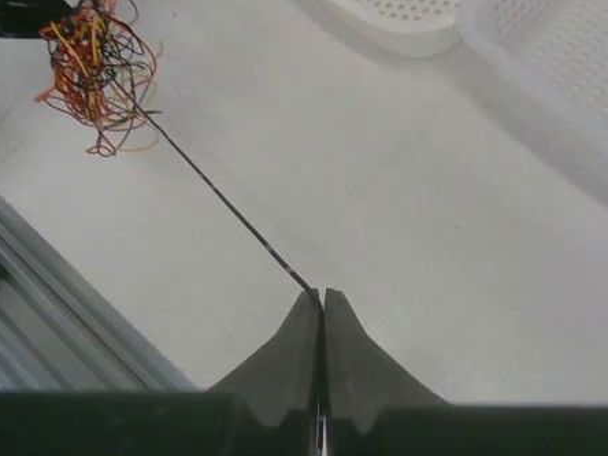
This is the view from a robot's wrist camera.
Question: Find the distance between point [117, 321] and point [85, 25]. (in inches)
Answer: Approx. 10.4 in

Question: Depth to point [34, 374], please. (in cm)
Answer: Approx. 53.1 cm

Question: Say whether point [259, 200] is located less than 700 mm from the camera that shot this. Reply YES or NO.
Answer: YES

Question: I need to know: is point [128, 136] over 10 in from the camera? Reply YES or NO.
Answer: YES

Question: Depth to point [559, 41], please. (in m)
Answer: Approx. 0.505 m

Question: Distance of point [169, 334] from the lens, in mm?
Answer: Approx. 514 mm

